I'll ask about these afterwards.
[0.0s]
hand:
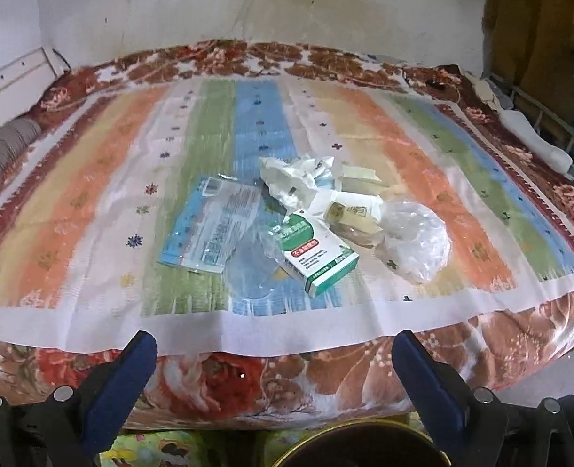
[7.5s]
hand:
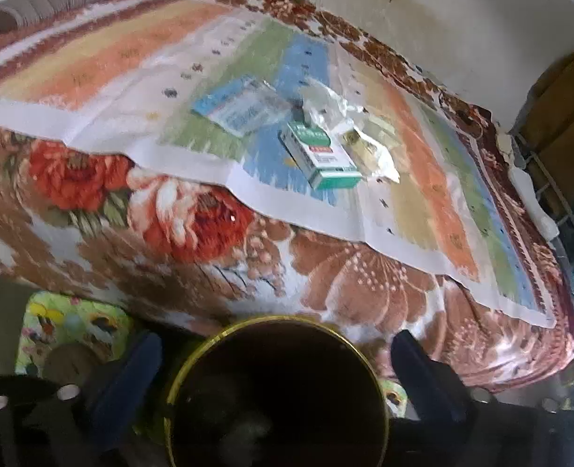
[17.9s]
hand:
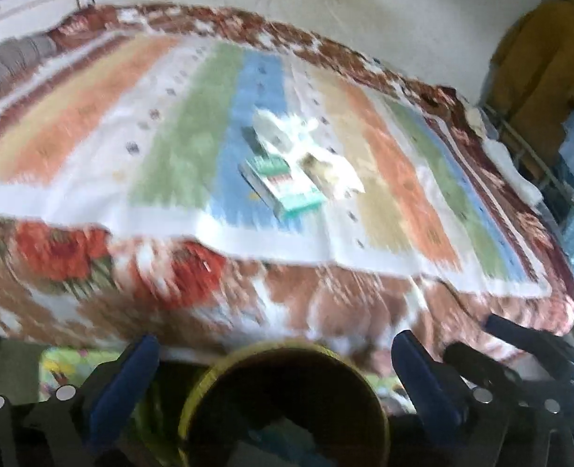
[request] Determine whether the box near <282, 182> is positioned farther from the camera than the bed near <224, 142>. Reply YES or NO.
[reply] NO
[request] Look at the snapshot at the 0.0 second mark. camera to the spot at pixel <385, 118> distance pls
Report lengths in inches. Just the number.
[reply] 28.7
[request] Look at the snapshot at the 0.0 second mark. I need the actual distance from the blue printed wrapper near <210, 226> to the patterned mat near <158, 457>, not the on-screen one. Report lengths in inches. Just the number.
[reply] 17.8
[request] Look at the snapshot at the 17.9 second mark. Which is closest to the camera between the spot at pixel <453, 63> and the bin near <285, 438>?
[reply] bin near <285, 438>
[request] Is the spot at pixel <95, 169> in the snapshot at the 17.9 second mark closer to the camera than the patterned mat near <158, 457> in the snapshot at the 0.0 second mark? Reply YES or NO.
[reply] YES
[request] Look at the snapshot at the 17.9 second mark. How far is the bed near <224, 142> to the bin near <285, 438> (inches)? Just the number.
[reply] 19.0
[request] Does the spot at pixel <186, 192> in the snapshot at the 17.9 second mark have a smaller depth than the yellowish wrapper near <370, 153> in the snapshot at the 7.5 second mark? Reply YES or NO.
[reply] YES
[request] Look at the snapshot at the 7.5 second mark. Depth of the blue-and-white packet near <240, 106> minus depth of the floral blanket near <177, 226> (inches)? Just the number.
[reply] 3.9
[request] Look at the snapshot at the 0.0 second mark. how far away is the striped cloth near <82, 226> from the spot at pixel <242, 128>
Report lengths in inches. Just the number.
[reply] 14.9
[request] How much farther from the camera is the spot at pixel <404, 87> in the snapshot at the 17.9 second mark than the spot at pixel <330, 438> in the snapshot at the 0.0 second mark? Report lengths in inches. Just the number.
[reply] 33.0
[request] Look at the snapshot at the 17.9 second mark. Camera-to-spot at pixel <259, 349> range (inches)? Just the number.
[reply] 12.0
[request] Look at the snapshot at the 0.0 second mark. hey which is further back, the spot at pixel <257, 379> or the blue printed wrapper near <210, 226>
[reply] blue printed wrapper near <210, 226>
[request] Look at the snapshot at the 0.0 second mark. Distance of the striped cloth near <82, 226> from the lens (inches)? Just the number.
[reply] 13.9
